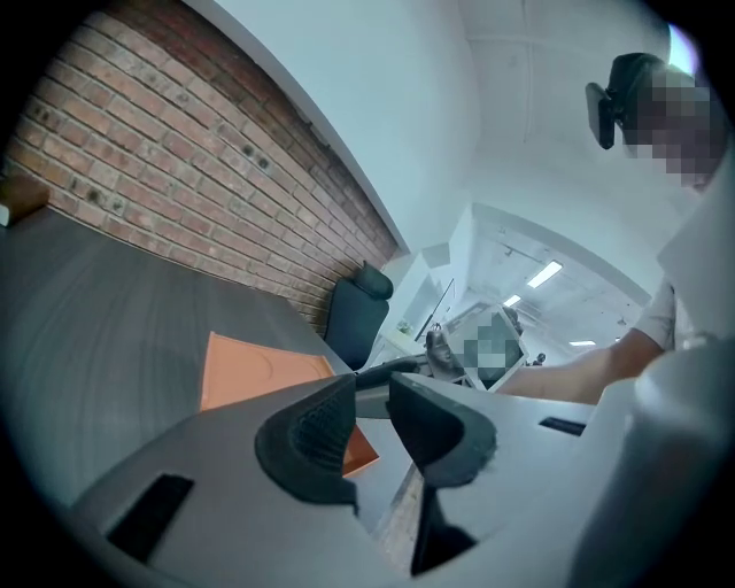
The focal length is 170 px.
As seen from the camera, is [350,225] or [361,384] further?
[350,225]

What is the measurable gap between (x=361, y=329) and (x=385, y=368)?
2.740 feet

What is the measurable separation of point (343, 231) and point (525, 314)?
605.7 centimetres

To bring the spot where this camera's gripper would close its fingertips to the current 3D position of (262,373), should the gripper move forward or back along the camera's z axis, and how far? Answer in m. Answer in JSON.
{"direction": "forward", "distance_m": 0.124}

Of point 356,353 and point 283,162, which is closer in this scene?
point 283,162

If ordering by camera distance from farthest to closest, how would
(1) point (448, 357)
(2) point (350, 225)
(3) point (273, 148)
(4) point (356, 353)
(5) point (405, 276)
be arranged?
(5) point (405, 276) → (4) point (356, 353) → (2) point (350, 225) → (3) point (273, 148) → (1) point (448, 357)

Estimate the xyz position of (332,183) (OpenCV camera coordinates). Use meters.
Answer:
(-0.158, -0.482, 0.692)

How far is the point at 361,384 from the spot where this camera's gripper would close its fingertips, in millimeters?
112

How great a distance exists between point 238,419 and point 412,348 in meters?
1.43

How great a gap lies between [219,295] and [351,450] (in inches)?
21.41

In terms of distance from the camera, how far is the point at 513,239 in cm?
230.5

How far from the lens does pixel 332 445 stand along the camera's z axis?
78mm

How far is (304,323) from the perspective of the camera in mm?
678

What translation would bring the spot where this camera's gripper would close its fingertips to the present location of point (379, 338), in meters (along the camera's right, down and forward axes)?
(0.084, 0.323, 1.237)

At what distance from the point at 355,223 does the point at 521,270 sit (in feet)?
12.35

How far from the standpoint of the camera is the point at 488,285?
440.4 centimetres

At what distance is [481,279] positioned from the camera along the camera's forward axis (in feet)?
14.33

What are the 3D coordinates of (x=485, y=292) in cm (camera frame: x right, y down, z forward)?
(373.4, 4.0, 491.7)

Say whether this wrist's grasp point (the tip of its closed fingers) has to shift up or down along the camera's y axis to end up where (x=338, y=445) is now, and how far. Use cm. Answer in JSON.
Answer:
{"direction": "down", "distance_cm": 3.8}

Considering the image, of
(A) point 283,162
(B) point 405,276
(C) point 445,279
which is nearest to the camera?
(A) point 283,162

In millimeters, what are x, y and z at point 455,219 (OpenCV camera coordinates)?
(660, -539, 1178)

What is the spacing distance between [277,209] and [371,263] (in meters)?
0.71

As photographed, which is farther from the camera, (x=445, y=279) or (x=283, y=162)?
(x=445, y=279)

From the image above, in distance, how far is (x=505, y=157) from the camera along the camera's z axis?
1146 millimetres

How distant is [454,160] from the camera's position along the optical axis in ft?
3.66

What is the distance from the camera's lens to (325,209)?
2.426 ft

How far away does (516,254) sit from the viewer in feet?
8.44
